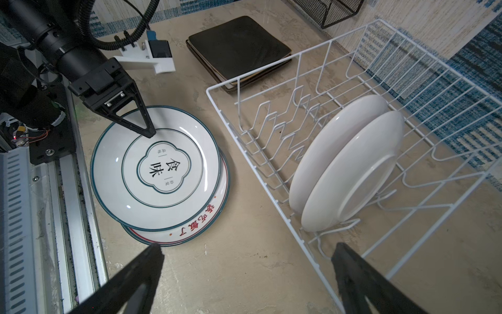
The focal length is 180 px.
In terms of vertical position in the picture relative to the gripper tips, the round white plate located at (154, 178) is further up.
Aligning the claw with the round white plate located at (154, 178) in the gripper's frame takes 17 centimeters to the left and 10 centimeters down.
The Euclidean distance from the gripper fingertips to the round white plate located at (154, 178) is 29 centimeters.
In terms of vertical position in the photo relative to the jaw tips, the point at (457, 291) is further down.
